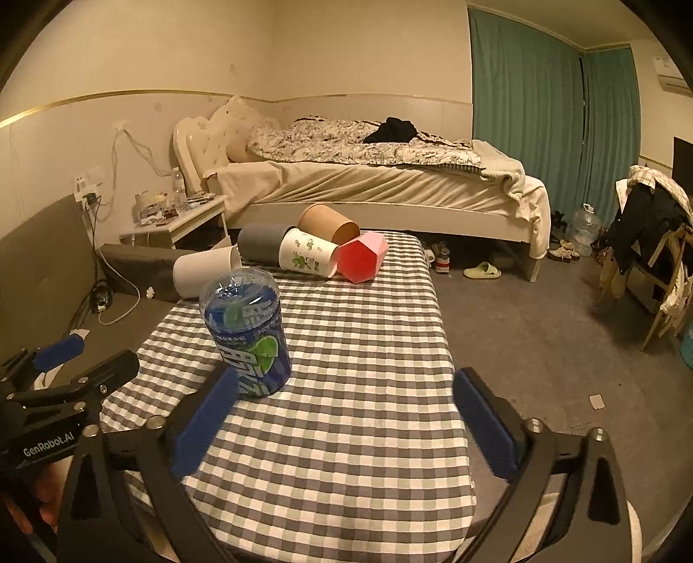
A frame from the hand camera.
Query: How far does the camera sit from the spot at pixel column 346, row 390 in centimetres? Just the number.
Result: 24.8
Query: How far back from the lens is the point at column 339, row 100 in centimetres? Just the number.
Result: 220.6
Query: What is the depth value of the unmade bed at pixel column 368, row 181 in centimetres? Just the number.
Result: 121.9
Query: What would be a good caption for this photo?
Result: Open gripper jaws reach over a checkered cloth with several containers on it, in a bedroom with a bed and teal curtains.
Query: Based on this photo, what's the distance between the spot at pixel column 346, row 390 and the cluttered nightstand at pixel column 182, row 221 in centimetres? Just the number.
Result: 104.2
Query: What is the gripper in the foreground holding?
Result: Nothing; its jaws are open
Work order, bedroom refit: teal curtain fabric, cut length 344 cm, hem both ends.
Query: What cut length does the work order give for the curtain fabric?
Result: 344 cm
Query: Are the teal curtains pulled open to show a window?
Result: No, the teal curtains are closed.
